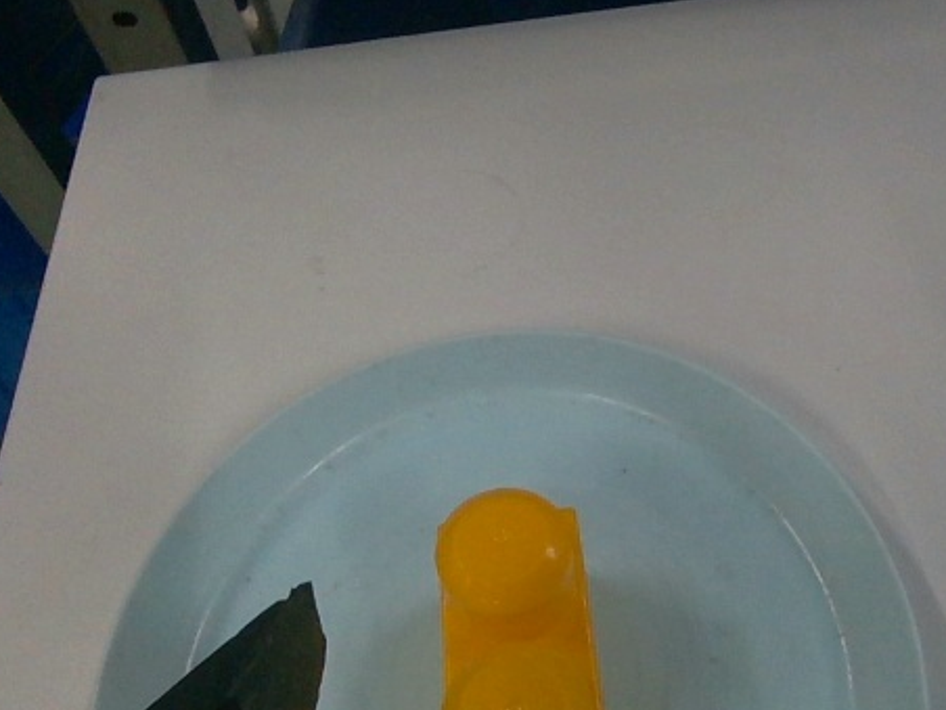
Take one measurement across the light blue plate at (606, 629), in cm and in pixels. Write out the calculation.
Physical span ≈ 18.3 cm
Edges: (120, 629), (915, 629)
Span in the image = 915 - 120 = 795 px
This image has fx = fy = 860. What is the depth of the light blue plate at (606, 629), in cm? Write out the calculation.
Depth = focal length · physical span / span in the image = 860 · 18.3 / 795 = 19.8 cm
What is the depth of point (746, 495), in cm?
22.3
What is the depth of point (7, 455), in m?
0.244
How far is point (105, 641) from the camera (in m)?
0.209
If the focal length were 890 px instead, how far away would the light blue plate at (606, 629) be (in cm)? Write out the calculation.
Depth = focal length · physical span / span in the image = 890 · 18.3 / 795 = 20.5 cm
